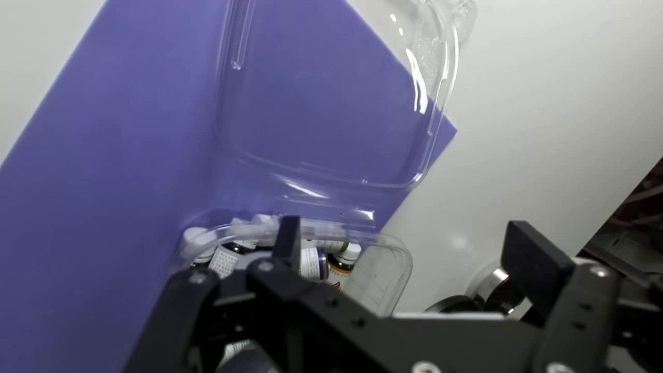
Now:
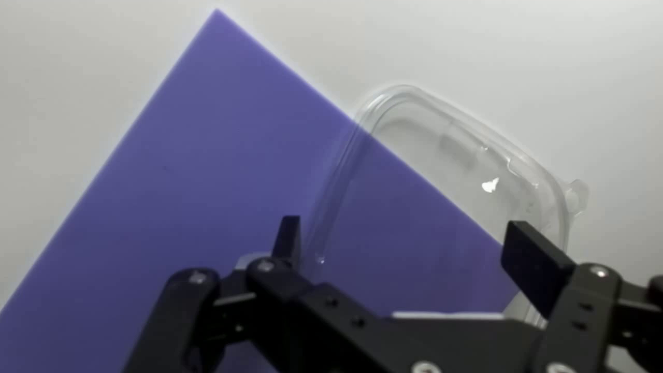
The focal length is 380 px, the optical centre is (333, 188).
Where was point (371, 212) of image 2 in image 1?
[329, 52]
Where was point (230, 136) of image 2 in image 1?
out of view
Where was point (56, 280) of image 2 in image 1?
[89, 70]
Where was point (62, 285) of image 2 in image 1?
[94, 75]
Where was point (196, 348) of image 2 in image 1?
on the gripper
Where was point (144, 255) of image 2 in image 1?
[155, 60]
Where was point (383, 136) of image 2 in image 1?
out of view
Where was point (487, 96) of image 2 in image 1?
out of view
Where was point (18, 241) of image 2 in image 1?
[60, 30]
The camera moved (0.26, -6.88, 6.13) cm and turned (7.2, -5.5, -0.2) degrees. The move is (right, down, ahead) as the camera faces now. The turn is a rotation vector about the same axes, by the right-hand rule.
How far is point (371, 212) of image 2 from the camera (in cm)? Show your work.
In image 1: (329, 52)
Lens distortion: small
Corrected for the turn = (329, 52) rotated by (-7.2, 5.5, 0.2) degrees = (365, 104)
Shift in y = 104 − 212 = -108 px
Pixels from centre = 104 − 188 = -84 px
Depth = (focal length × move down − pixels from centre × move ahead) ÷ shift = (380 × (-6.88) − (-84) × 6.13) ÷ (-108) = (-2614.4 − (-514.92)) ÷ (-108) = -2099.48 ÷ (-108) = 19.4 cm
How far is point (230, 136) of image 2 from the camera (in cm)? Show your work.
In image 1: out of view, so can't triangulate
Estimated depth ≈ 15.0 cm
